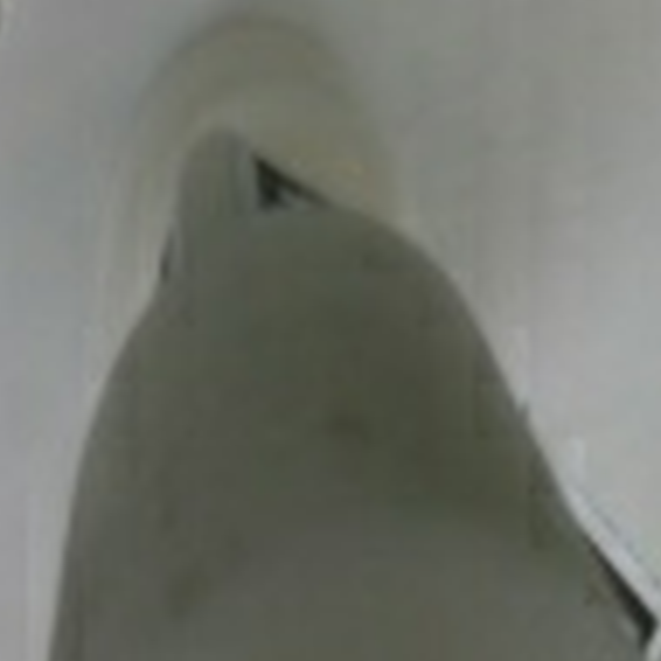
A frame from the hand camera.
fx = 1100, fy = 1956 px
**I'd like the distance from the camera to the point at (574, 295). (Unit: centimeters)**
About 17.7cm.

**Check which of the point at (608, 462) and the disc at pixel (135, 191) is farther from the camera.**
the point at (608, 462)

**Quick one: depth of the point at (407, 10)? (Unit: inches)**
Approximately 6.4in.

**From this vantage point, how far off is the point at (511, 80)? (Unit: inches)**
Roughly 6.6in.

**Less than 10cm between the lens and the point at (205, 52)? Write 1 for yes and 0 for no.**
0

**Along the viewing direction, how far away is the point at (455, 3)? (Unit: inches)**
6.5in from the camera.

